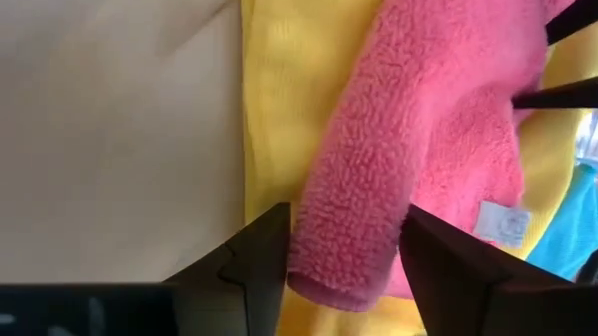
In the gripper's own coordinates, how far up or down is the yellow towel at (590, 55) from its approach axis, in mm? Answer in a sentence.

The gripper's vertical error to the yellow towel at (590, 55), expressed in its own frame, is 47 millimetres up.

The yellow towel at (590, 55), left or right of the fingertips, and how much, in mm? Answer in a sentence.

The sideways correction needed to align the end effector with the yellow towel at (590, 55) is 154 millimetres to the right.

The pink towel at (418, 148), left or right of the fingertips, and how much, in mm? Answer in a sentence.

The sideways correction needed to align the end effector with the pink towel at (418, 148) is 23 millimetres to the right.

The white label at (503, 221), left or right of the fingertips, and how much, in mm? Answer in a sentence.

The sideways correction needed to align the end effector with the white label at (503, 221) is 84 millimetres to the right.

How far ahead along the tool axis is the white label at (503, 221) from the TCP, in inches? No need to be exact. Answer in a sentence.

Depth-wise, along the approach, the white label at (503, 221) lies in front of the fingers by 2 inches.

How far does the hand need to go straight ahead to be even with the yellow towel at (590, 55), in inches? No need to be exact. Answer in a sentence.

Depth-wise, along the approach, the yellow towel at (590, 55) lies in front of the fingers by 4 inches.

